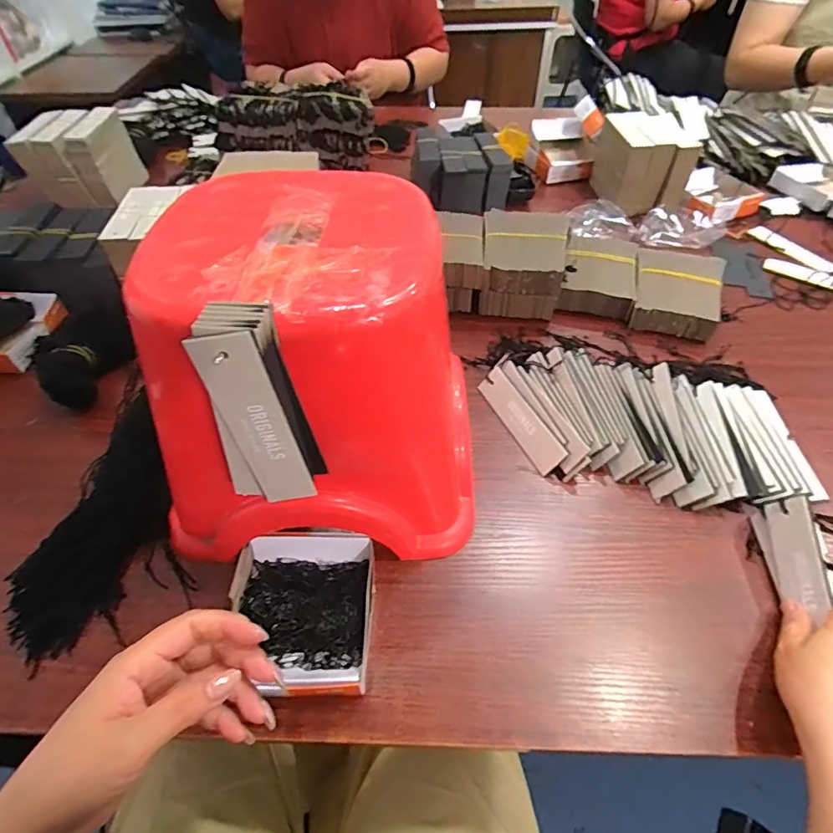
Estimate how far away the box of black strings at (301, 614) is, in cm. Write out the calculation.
Edge pixels: (301, 533), (301, 695)
Actual size ≈ 11.8 cm
Size in the image = 695 - 533 = 162 px
Focal length ≈ 490 px
Depth = focal length * actual size / size in the image = 490 * 11.8 / 162 = 35.7 cm
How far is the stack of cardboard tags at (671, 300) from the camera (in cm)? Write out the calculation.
Edge pixels: (635, 290), (721, 300)
Actual size ≈ 10.7 cm
Size in the image = sqrt((721 - 635)^2 + (300 - 290)^2) = 87 px
Depth = focal length * actual size / size in the image = 490 * 10.7 / 87 = 60.3 cm
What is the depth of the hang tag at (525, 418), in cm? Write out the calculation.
Edge pixels: (485, 378), (556, 466)
Actual size ≈ 11.3 cm
Size in the image = sqrt((556 - 485)^2 + (466 - 378)^2) = 113 px
Depth = focal length * actual size / size in the image = 490 * 11.3 / 113 = 49.0 cm
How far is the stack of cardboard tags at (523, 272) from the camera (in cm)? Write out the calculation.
Edge pixels: (524, 212), (524, 320)
Actual size ≈ 13.6 cm
Size in the image = 320 - 212 = 108 px
Depth = focal length * actual size / size in the image = 490 * 13.6 / 108 = 61.7 cm
